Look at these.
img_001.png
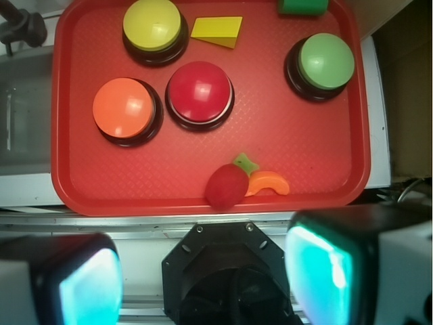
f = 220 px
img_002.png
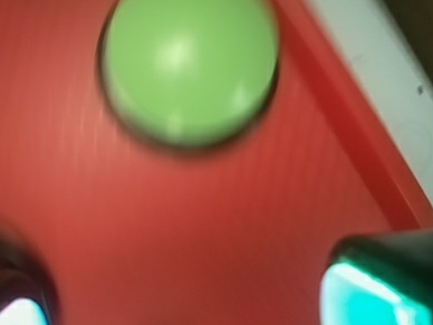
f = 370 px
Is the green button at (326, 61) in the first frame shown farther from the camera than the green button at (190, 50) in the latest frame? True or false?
True.

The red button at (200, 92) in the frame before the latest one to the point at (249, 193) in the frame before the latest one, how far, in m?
0.138 m.

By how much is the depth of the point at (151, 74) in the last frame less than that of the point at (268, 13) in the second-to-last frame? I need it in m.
0.145 m.

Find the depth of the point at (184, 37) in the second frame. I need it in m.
0.154 m.

